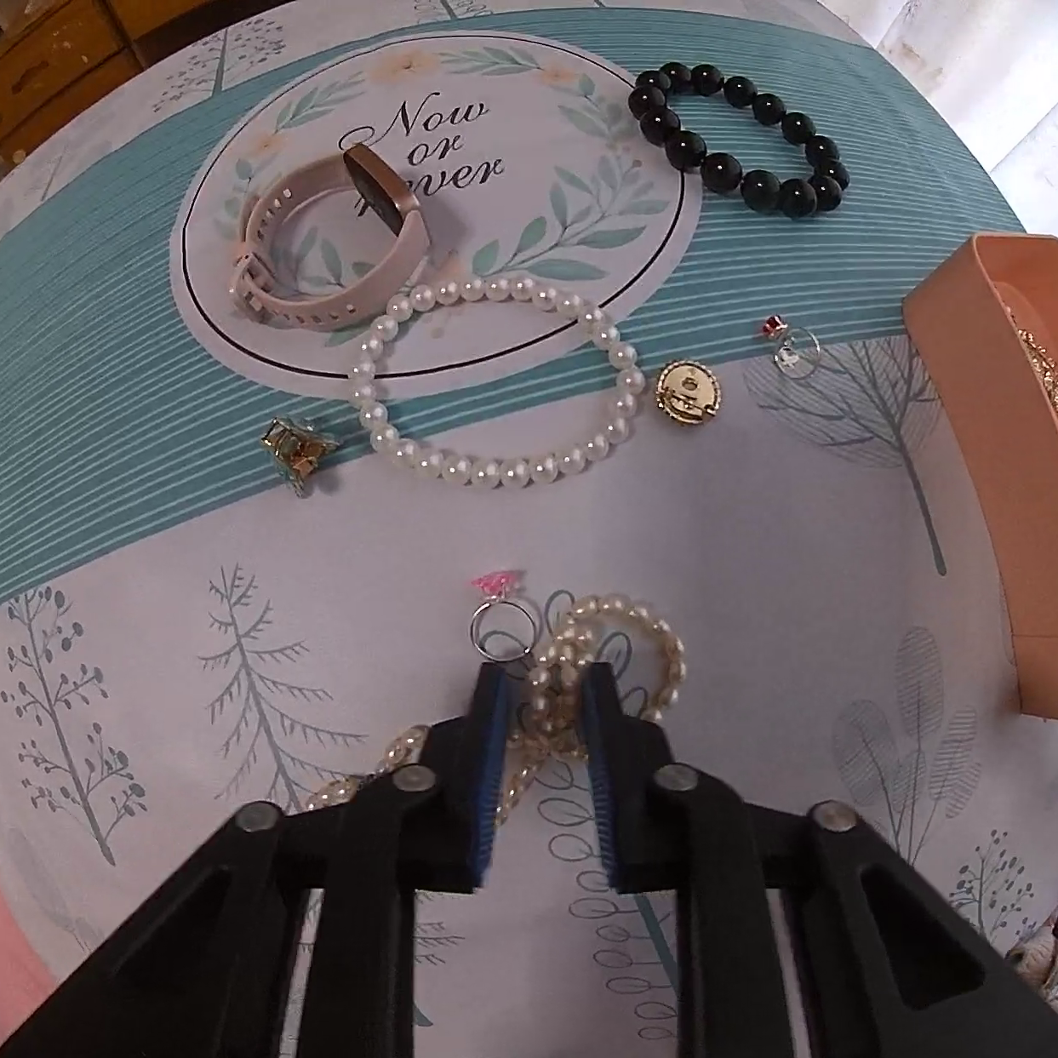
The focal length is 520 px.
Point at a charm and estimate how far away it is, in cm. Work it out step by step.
Pixel: (686, 390)
Endpoints: (662, 371), (715, 414)
Span in the image = sqrt((715 - 662)^2 + (414 - 371)^2) = 68 px
Actual span ≈ 1.9 cm
Distance from the camera = focal length * actual span / span in the image = 520 * 1.9 / 68 = 14.5 cm
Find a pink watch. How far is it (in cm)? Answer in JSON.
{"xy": [359, 170], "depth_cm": 12.6}
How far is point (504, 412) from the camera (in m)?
0.14
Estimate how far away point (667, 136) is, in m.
0.15
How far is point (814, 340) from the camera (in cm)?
14.8
